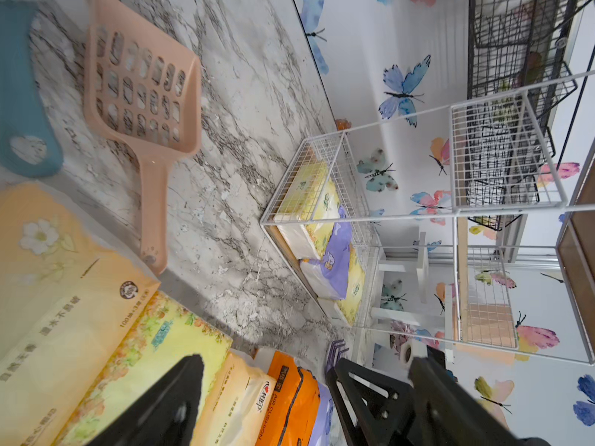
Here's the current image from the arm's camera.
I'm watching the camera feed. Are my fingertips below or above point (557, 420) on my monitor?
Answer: Above
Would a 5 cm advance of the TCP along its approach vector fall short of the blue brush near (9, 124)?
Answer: Yes
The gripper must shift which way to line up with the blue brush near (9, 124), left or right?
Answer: Left
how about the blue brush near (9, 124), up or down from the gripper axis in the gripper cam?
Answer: Up
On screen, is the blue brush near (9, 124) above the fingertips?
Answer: Yes
